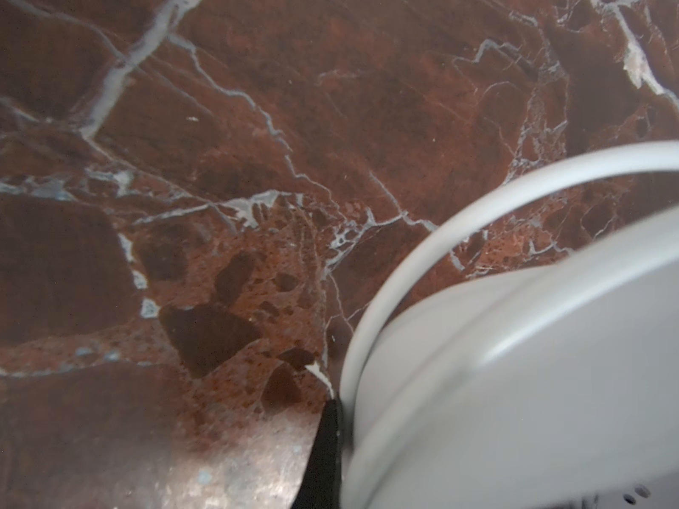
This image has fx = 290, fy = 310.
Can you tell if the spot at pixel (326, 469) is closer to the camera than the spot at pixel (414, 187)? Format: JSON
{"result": true}
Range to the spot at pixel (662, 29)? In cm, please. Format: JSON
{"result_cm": 17.3}
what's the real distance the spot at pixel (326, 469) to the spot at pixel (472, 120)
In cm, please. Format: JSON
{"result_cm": 14.2}
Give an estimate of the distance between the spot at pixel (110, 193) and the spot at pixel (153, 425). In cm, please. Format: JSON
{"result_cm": 7.4}
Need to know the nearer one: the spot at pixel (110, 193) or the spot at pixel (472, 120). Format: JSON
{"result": "spot at pixel (110, 193)"}
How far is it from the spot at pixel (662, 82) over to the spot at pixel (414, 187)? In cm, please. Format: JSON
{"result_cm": 19.0}
